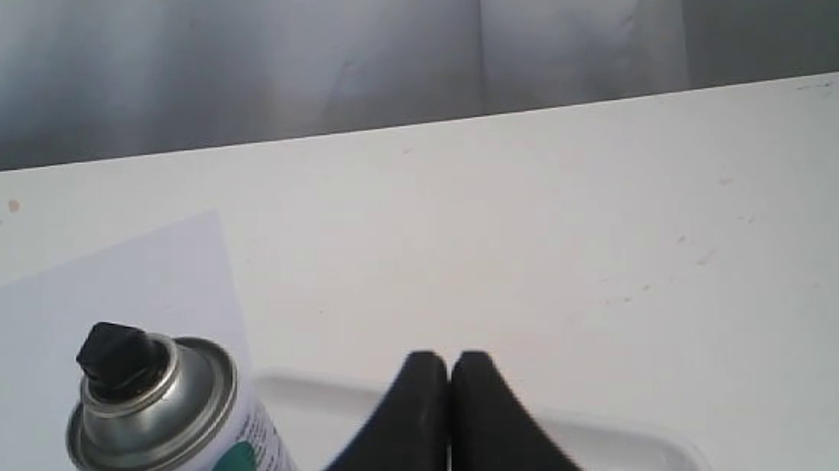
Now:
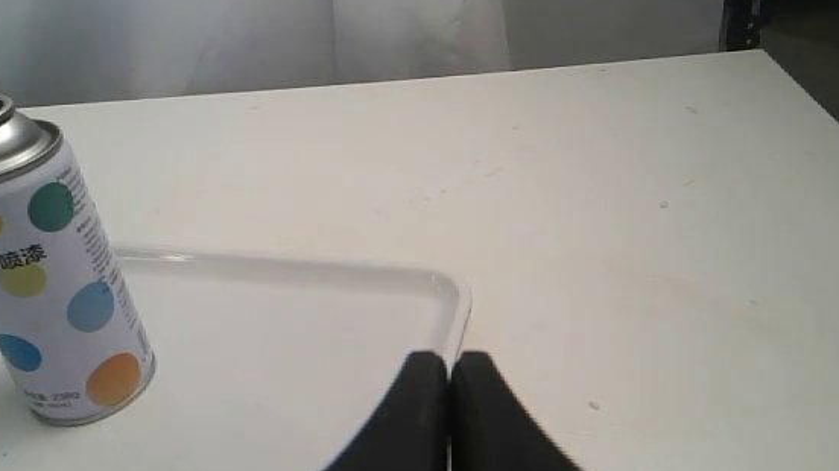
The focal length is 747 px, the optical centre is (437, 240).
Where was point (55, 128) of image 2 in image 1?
[228, 359]
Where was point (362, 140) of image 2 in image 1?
[535, 203]
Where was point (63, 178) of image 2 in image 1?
[242, 434]
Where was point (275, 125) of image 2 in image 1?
[433, 179]
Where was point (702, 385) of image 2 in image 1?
out of view
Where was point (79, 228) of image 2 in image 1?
out of view
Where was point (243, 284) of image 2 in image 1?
hidden
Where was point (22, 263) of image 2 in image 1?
out of view
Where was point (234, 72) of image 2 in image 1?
[375, 89]
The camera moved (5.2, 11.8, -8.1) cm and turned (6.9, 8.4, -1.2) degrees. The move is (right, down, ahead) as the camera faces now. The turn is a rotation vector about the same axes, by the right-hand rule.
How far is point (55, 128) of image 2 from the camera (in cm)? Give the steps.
Match in image 1: (228, 359)
Lens distortion: small
Without the rotation = (228, 359) rotated by (-6.9, -8.4, 1.2) degrees = (92, 457)
Parallax in y = 457 - 128 = 329 px
Pixels from centre = 457 - 240 = 217 px
Depth = (focal length × move down - pixels from centre × move ahead) / parallax = (747 × 11.8 - 217 × (-8.1)) / 329 = (8814.6 - (-1757.7)) / 329 = 10572.3 / 329 = 32.1 cm
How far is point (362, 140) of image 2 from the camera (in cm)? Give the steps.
Match in image 1: (535, 203)
Lens distortion: small
Without the rotation = (535, 203) rotated by (-6.9, -8.4, 1.2) degrees = (425, 294)
Parallax in y = 294 - 140 = 154 px
Pixels from centre = 294 - 240 = 54 px
Depth = (focal length × move down - pixels from centre × move ahead) / parallax = (747 × 11.8 - 54 × (-8.1)) / 154 = (8814.6 - (-437.4)) / 154 = 9252 / 154 = 60.1 cm
